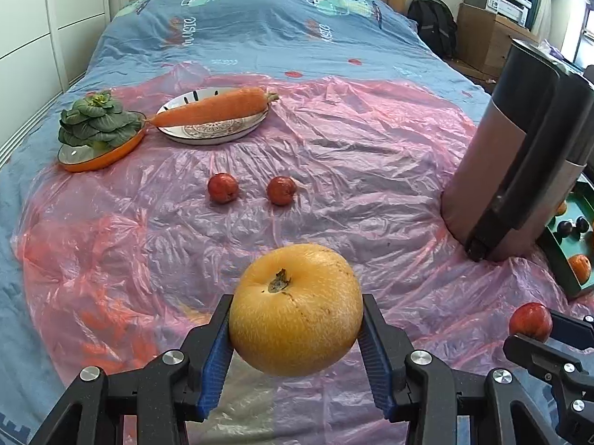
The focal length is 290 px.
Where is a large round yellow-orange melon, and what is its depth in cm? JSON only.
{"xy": [296, 310], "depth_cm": 8.8}
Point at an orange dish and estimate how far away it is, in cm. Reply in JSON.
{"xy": [97, 163], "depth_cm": 35.0}
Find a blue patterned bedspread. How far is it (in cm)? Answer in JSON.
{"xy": [246, 31], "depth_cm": 87.2}
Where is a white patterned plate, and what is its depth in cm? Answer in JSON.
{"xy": [213, 134], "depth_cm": 40.8}
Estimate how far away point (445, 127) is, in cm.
47.3
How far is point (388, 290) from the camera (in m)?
0.252
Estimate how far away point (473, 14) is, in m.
1.222
